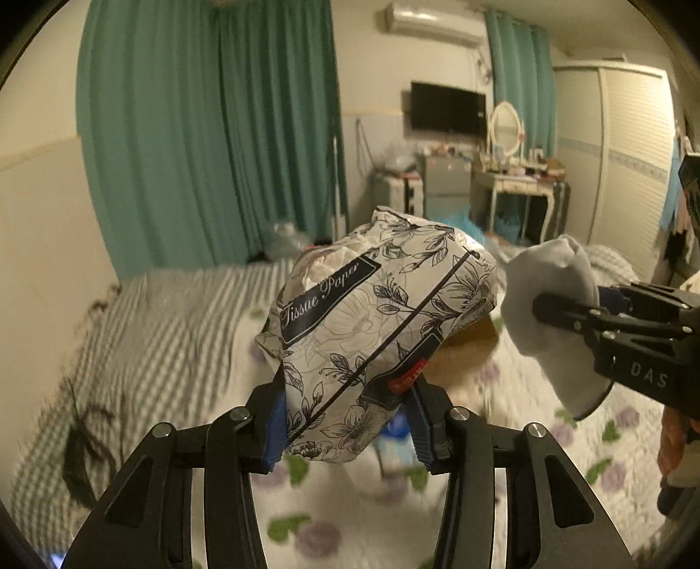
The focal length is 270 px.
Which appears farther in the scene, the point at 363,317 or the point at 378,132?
the point at 378,132

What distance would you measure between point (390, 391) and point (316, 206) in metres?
2.248

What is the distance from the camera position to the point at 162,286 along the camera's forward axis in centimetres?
52.4

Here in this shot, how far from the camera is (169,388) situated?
0.306 m

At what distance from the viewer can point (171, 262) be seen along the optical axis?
1.017 metres

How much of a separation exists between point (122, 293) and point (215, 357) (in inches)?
18.01

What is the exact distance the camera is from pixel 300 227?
7.367ft

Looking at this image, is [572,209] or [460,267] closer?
[460,267]

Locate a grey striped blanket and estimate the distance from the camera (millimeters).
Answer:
(153, 324), 380 millimeters

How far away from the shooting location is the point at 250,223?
2.107 metres

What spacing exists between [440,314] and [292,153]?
2.187 meters

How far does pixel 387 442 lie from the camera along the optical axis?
25.3 centimetres

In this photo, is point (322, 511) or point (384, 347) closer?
point (384, 347)

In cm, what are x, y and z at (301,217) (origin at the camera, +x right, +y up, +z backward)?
(-39.3, 65.0, -219.9)

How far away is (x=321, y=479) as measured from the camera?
0.238 metres

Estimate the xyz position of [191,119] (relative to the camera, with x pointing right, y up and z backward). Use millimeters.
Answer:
(-889, 995, -1103)

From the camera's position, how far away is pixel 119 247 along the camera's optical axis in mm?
649

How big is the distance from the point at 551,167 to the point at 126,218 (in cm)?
297.1
